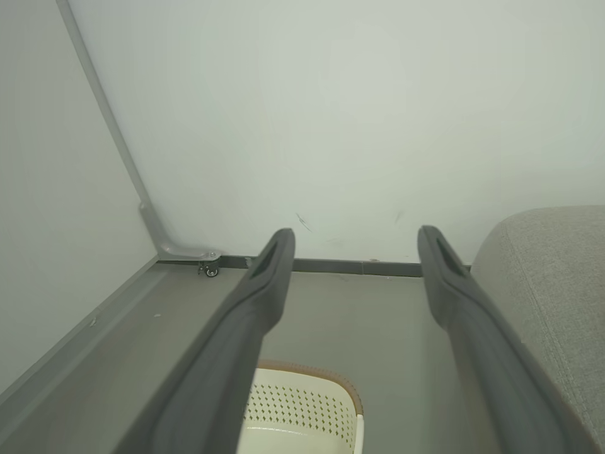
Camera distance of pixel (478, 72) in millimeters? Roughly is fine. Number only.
600
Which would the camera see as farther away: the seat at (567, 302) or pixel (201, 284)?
pixel (201, 284)
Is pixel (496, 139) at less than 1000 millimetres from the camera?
Yes
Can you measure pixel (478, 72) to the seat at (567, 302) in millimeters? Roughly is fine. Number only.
500
